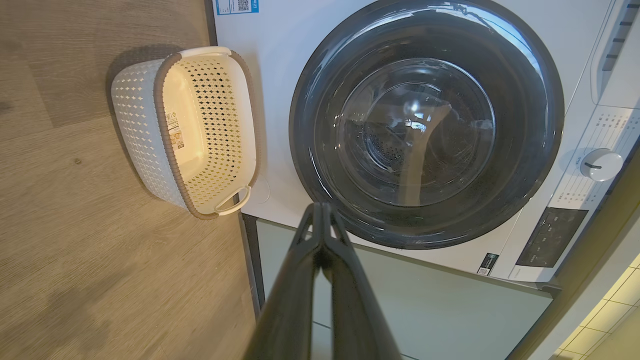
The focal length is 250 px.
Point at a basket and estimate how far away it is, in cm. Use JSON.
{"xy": [181, 99], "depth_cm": 55.3}
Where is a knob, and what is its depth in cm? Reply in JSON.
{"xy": [596, 168], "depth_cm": 42.0}
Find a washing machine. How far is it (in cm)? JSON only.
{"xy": [447, 113], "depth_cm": 49.2}
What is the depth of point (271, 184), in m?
0.683
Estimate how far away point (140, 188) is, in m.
0.501
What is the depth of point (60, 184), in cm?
36.6
